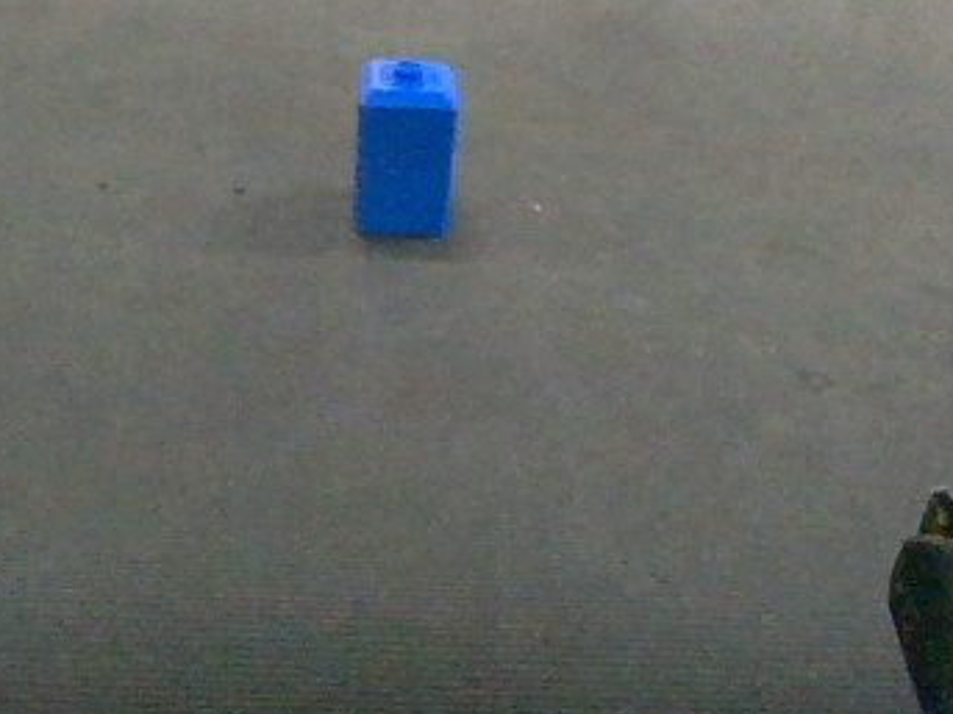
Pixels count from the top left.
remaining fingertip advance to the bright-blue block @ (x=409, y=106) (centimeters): 40
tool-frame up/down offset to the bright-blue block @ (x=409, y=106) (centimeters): down by 15
